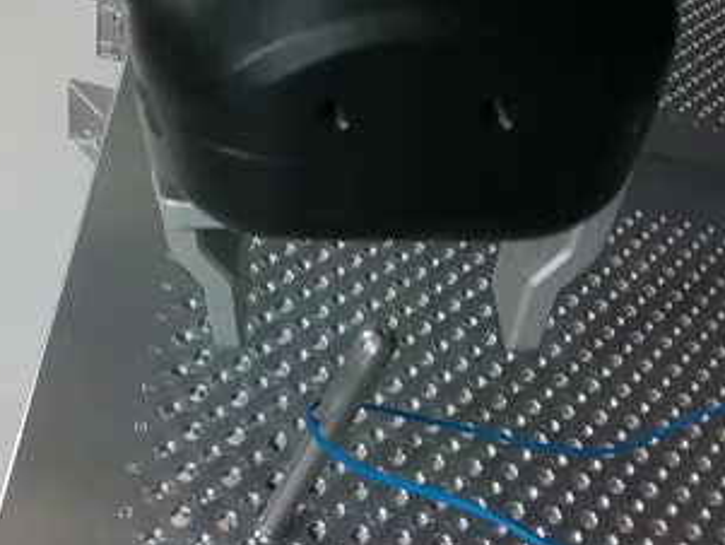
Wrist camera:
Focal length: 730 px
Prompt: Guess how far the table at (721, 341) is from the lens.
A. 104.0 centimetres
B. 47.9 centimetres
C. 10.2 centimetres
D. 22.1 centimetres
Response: B. 47.9 centimetres

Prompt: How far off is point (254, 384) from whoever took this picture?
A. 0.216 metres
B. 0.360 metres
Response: B. 0.360 metres

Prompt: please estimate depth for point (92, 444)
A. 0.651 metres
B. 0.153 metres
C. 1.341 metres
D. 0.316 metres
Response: D. 0.316 metres

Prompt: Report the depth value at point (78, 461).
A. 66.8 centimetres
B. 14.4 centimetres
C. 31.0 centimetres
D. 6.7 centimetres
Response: C. 31.0 centimetres

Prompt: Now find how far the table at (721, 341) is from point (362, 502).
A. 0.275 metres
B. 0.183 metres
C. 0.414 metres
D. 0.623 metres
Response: A. 0.275 metres

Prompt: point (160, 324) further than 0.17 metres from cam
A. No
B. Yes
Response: B. Yes

